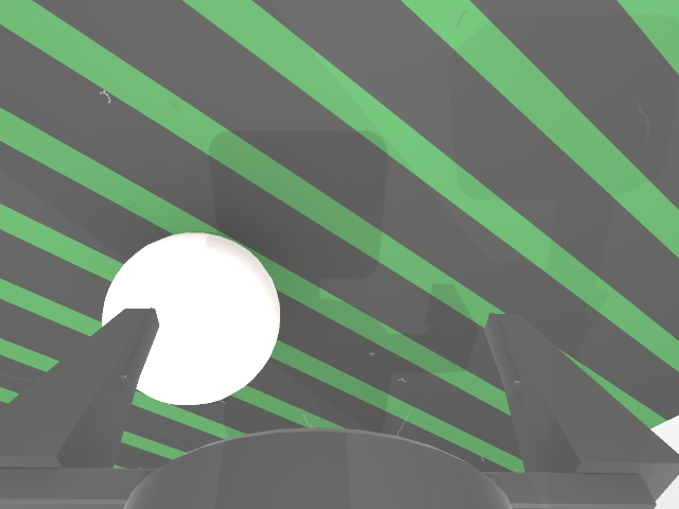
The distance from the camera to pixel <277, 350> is 8.4 inches.
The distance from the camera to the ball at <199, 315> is 5.3 inches.
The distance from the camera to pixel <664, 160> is 6.3 inches.
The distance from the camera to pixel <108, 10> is 5.1 inches.
